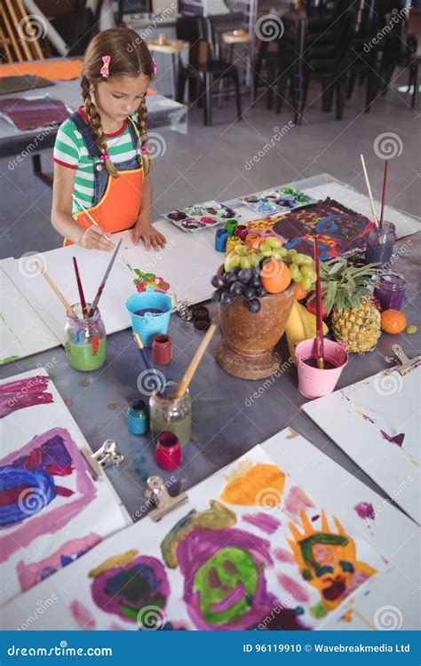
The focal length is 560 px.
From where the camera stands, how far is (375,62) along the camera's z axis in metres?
5.49

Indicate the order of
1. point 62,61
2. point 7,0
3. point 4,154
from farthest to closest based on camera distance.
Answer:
point 7,0, point 62,61, point 4,154

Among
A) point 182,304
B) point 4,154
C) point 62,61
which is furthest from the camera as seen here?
point 62,61

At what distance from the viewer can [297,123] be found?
5145 millimetres

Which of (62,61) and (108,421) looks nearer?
(108,421)

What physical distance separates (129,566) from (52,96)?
2.61 meters

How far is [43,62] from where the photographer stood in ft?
11.5

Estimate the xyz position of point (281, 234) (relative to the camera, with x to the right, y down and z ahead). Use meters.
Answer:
(0.23, -0.31, 1.77)

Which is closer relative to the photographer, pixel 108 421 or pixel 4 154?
pixel 108 421

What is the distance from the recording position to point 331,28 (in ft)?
16.7

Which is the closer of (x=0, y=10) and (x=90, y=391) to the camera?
(x=90, y=391)

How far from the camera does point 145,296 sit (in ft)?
4.31

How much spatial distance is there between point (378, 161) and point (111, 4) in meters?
3.39

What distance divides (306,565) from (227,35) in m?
5.53

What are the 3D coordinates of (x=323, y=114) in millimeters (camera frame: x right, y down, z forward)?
(1108, -2134, 5434)

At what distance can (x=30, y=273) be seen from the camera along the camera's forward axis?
158 centimetres

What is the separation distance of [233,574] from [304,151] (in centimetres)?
420

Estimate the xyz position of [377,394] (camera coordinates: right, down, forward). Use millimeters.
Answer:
(363, 134, 1209)

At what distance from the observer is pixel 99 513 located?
3.11 ft

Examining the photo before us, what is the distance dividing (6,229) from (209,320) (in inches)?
94.2

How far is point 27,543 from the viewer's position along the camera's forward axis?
2.99ft

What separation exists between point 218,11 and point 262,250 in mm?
5848

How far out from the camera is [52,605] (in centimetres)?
84
